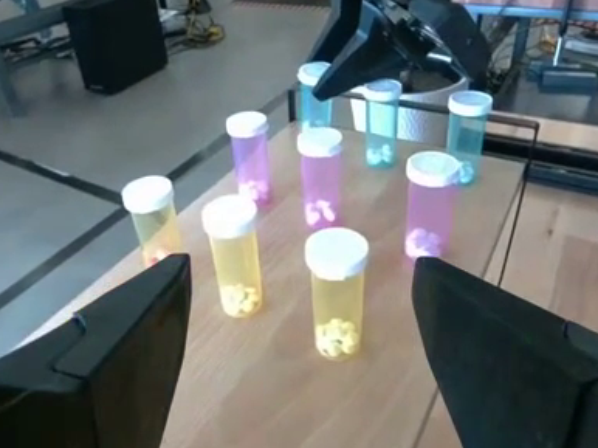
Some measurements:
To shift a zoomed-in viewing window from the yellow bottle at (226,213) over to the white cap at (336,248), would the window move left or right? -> Right
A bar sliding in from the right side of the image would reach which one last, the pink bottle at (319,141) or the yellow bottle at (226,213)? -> The yellow bottle
